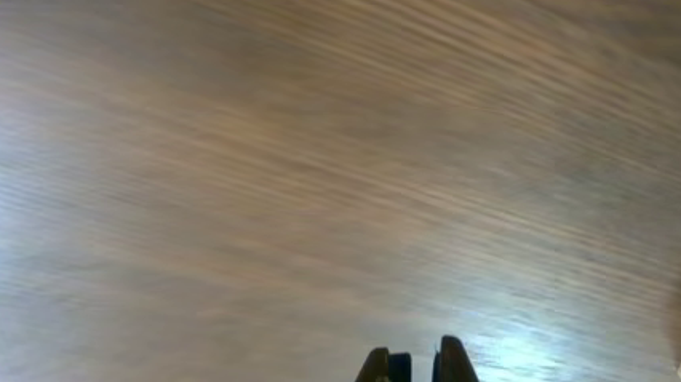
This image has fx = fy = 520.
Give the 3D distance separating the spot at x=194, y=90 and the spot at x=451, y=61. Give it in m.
0.067 m.
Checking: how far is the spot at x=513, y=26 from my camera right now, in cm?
13.2 cm.
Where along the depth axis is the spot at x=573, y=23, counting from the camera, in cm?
13.2 cm.
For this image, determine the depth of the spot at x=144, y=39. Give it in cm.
13.4 cm.
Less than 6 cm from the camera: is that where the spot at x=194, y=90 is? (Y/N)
N.
